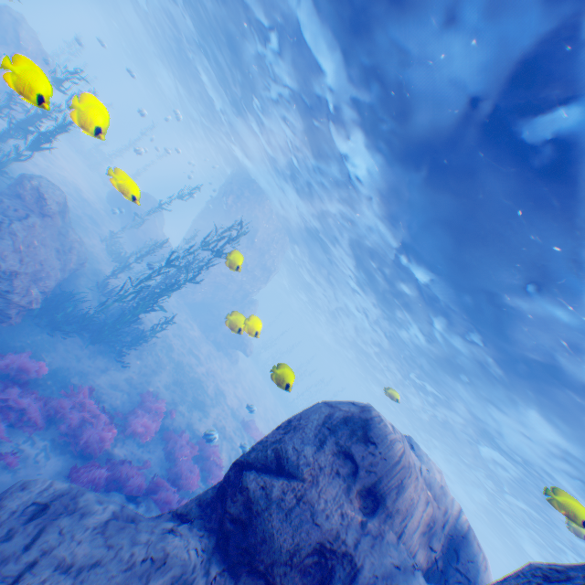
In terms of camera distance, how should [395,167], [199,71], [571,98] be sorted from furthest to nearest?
[199,71]
[395,167]
[571,98]

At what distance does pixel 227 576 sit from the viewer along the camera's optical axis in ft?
15.1

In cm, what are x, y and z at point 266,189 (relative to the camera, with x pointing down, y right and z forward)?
(-963, -244, 2739)

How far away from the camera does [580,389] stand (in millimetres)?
9883

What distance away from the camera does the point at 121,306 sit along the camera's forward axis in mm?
15180

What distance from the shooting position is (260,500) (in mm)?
4875

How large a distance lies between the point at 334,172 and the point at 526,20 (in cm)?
970

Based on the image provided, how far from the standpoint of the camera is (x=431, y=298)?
1438cm

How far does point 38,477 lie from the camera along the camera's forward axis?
756cm

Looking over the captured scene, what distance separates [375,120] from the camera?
33.1 feet

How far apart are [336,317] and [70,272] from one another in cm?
2885

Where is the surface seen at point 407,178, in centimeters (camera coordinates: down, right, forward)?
(-412, 415, 1058)

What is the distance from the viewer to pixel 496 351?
12.6 metres

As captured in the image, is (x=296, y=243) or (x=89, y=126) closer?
(x=89, y=126)

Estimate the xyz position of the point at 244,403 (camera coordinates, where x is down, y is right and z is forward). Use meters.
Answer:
(9.17, -3.96, 24.14)

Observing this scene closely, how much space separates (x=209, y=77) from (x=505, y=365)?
1013 inches

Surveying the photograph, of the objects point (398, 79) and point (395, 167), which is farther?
point (395, 167)

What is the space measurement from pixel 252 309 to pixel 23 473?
25873 millimetres

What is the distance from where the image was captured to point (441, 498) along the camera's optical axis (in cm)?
614

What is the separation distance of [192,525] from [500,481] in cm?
2771

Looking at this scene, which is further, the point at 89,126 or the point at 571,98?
the point at 571,98

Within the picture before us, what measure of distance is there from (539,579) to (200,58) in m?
27.6

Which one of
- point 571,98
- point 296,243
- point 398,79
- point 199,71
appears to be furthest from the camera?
point 296,243
